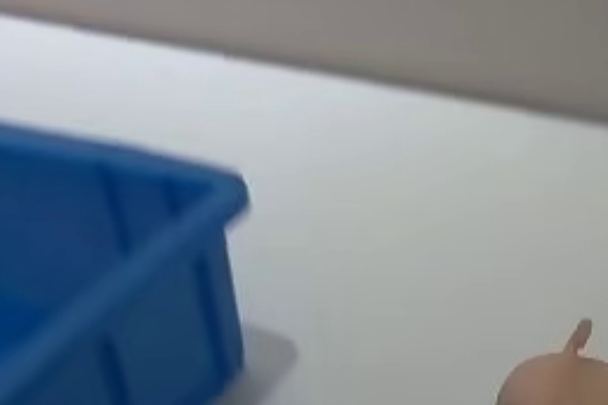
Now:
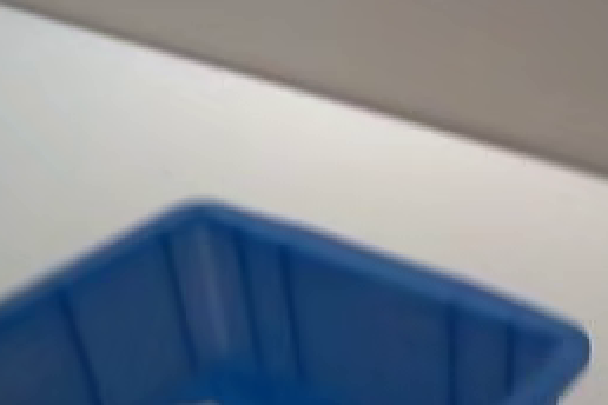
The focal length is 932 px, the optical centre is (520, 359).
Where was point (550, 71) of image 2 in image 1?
out of view
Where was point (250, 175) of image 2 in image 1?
out of view
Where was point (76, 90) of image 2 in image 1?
out of view
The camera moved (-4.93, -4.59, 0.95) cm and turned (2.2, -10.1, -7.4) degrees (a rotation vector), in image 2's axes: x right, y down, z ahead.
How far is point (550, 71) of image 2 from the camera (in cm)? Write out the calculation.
Match in image 1: out of view, so can't triangulate
Estimated depth: about 54.1 cm
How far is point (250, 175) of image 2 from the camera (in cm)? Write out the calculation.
Match in image 1: out of view, so can't triangulate
Estimated depth: about 54.0 cm
